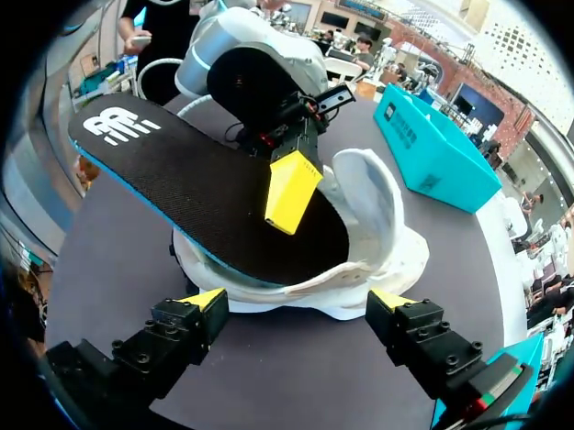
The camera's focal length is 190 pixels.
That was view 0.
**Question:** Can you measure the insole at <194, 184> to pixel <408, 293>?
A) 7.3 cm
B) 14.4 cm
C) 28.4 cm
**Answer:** C)

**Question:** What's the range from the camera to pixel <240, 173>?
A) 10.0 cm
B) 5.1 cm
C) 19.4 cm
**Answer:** A)

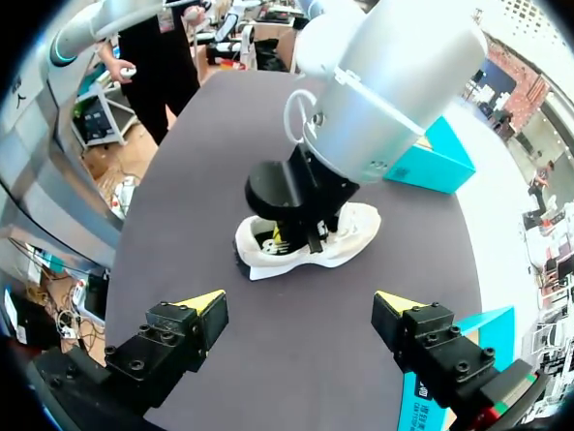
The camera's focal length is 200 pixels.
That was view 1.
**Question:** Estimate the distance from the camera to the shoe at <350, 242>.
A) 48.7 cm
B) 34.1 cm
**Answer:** B)

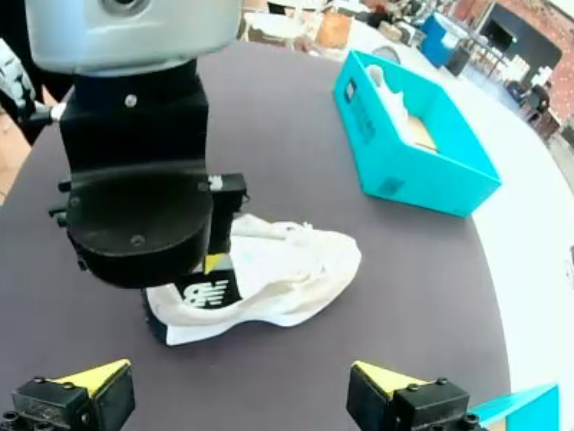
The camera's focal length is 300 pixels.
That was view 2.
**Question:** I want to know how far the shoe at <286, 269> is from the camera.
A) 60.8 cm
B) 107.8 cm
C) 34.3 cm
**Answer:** C)

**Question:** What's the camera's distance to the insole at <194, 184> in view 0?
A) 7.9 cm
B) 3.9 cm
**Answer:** A)

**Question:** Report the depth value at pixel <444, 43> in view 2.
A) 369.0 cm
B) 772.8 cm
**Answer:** A)

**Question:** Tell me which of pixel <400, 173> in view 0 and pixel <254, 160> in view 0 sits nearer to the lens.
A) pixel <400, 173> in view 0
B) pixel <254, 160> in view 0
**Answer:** B)

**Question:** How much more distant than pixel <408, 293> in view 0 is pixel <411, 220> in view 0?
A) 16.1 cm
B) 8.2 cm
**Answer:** B)

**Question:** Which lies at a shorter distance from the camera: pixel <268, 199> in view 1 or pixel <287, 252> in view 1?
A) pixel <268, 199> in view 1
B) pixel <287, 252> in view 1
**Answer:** A)

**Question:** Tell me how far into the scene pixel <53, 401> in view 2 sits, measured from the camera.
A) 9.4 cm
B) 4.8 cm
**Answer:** B)

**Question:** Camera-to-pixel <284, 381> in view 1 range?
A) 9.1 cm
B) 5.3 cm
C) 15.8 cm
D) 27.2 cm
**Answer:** D)

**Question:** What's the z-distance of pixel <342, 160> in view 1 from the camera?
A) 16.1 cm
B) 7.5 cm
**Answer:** A)

